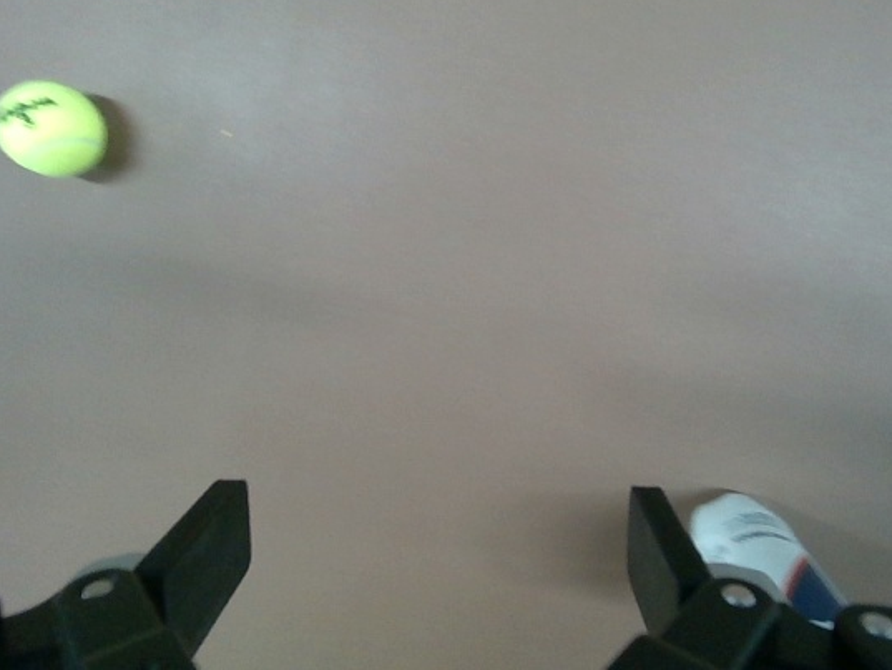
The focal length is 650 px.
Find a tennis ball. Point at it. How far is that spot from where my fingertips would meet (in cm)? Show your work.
Where the fingertips would meet: pixel (439, 521), depth ≈ 16.4 cm
Tennis ball: pixel (49, 128), depth ≈ 45.4 cm
Forward = object depth − fingertip depth = 45.4 − 16.4 = 29.0 cm
Right of the fingertips ≈ -29.7 cm
Down from the fingertips ≈ -16.8 cm
Total distance = √(forward² + right² + down²) = √(29.0² + (-29.7)² + (-16.8)²) = 44.8 cm
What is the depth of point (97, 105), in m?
0.506
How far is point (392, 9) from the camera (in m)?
0.477
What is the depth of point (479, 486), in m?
0.525
